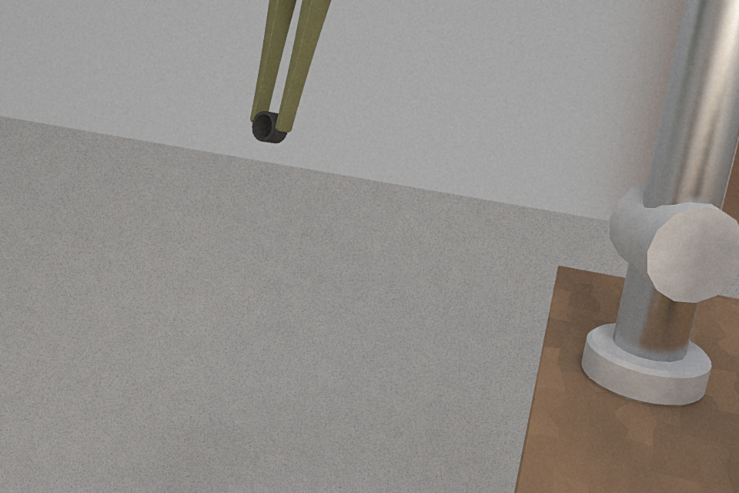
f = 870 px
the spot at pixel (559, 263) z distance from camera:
3.94 metres.
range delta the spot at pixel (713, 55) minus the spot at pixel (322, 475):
-1.41 metres.
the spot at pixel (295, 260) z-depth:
3.59 metres.
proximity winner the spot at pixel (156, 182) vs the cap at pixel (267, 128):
The cap at pixel (267, 128).
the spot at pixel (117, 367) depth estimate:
2.54 metres.
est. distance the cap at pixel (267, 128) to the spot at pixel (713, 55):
0.38 metres.
